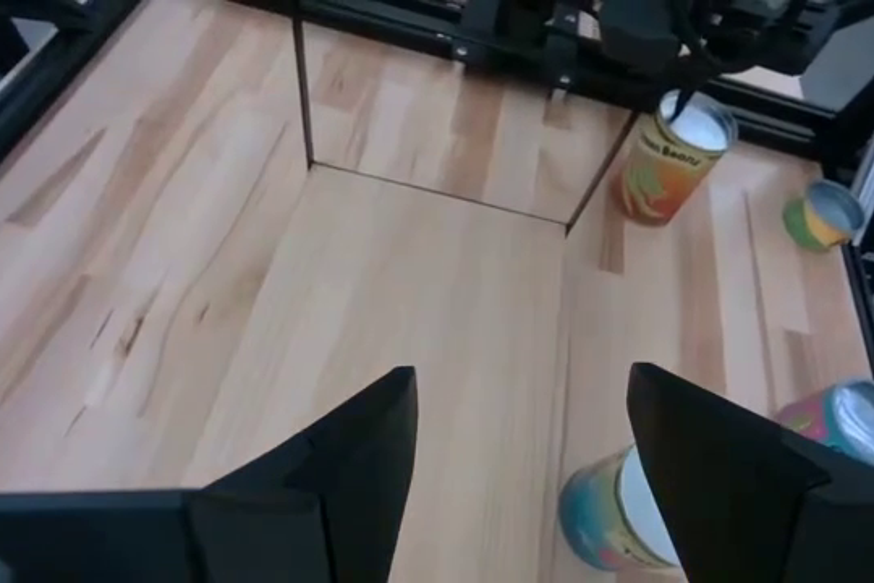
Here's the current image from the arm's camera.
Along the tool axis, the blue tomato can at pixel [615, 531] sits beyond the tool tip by 118 mm.
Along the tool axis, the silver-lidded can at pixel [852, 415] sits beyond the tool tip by 216 mm.
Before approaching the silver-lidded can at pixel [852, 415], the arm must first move 252 mm right and 146 mm down.
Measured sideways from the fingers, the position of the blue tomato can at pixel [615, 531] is 63 mm right.
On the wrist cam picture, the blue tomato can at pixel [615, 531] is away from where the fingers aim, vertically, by 153 mm down.
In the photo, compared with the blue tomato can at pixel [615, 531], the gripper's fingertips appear higher.
